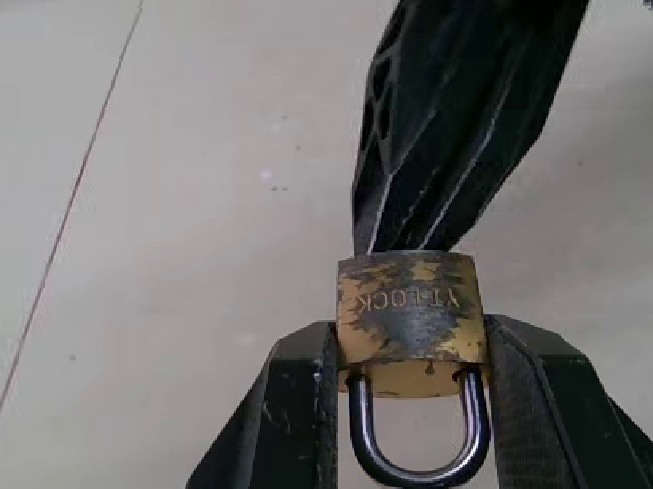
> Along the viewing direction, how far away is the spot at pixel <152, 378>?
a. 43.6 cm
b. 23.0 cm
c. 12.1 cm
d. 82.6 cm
b
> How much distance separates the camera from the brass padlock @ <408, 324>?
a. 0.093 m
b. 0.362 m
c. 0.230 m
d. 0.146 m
a
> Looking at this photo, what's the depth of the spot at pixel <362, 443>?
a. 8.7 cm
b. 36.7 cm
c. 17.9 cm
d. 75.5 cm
a
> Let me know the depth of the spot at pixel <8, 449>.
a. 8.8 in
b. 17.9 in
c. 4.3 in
a
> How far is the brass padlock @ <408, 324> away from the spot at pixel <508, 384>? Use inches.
0.7 in.
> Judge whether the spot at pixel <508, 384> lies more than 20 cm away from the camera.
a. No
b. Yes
a
